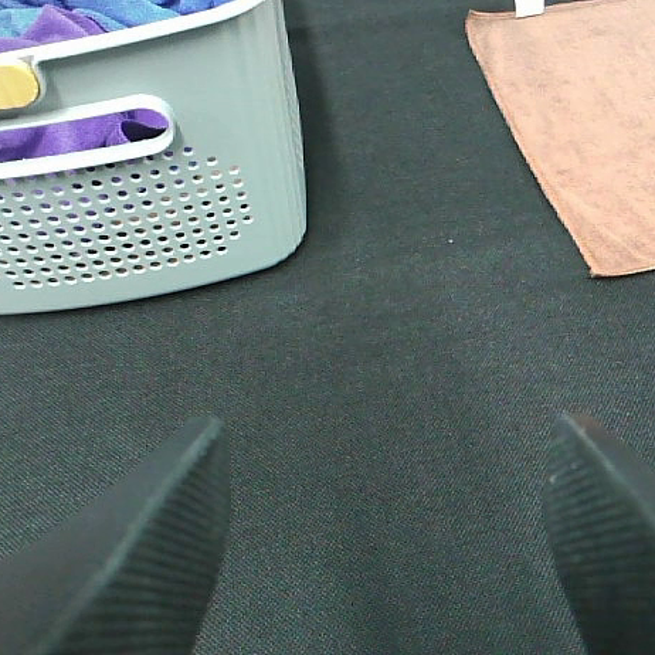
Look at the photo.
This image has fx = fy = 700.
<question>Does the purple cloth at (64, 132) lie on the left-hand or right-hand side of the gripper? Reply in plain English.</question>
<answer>From what I can see, left.</answer>
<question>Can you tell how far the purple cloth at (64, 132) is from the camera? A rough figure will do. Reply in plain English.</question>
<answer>Close to 37 cm.</answer>
